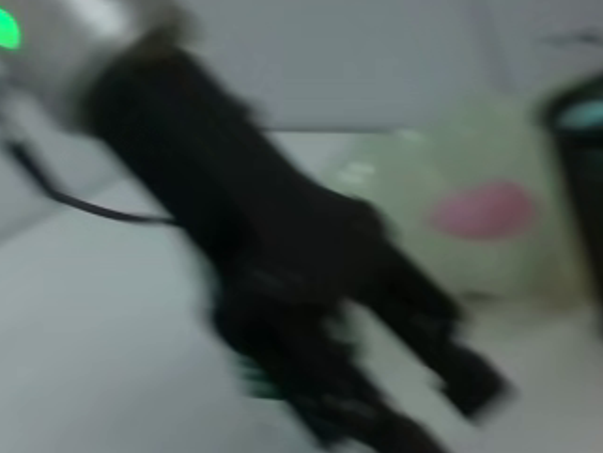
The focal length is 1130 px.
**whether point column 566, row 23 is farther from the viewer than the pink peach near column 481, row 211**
Yes

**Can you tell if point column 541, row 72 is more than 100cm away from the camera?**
No

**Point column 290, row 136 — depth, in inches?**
About 40.2in.

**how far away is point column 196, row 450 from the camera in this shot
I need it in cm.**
The camera is 54.2cm from point column 196, row 450.

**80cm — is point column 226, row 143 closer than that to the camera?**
Yes

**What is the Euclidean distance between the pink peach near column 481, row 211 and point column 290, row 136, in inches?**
Around 18.7in.

